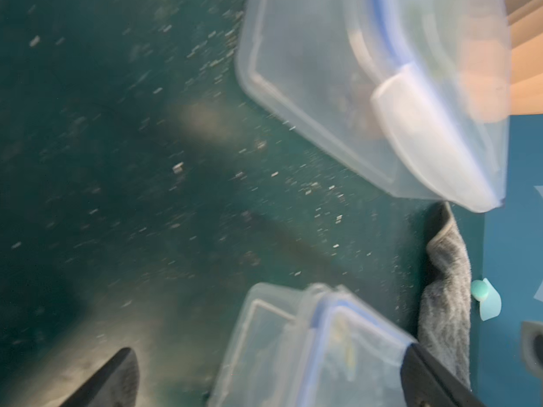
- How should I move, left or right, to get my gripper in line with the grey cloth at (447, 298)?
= right
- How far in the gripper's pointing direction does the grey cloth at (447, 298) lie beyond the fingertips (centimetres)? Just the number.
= 17.2
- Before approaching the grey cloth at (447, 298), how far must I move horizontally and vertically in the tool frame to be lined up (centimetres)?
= right 19.5 / down 15.9
